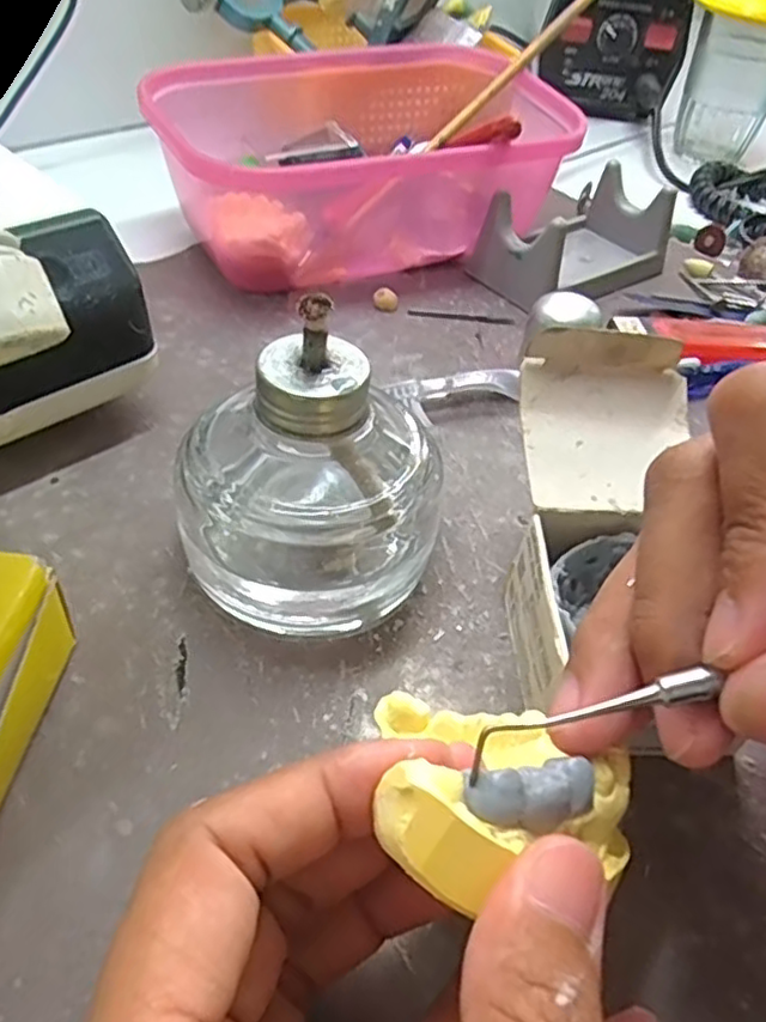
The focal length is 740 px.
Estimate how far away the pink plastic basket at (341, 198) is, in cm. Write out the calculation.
Edge pixels: (162, 156), (587, 125)
True size ≈ 21.1 cm
Apparent size = √((587 - 162)² + (156 - 125)²) = 426 px
Distance = focal length · true size / apparent size = 740 · 21.1 / 426 = 36.7 cm
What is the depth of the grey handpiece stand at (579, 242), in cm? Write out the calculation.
Edge pixels: (464, 268), (674, 209)
True size ≈ 10.8 cm
Apparent size = √((674 - 464)² + (268 - 209)²) = 218 px
Distance = focal length · true size / apparent size = 740 · 10.8 / 218 = 36.7 cm
